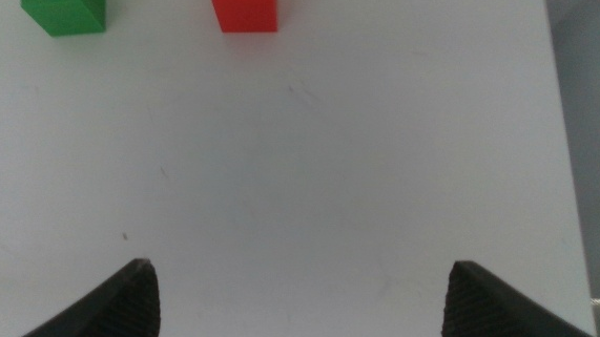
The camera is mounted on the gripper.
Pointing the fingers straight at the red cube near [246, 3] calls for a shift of 3.3 cm to the left and 6.1 cm up.
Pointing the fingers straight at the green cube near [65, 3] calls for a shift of 18.1 cm to the left and 6.0 cm up.
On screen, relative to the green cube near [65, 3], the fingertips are lower.
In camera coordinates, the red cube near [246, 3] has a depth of 38.2 cm.
